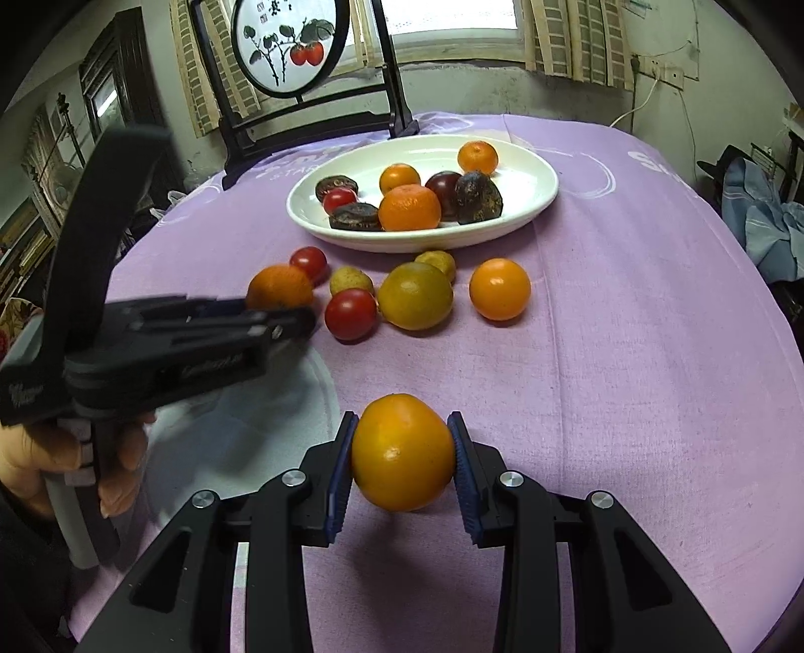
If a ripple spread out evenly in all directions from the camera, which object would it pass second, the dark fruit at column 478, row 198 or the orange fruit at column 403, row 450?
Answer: the dark fruit
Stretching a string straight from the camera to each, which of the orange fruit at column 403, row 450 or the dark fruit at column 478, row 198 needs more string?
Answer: the dark fruit
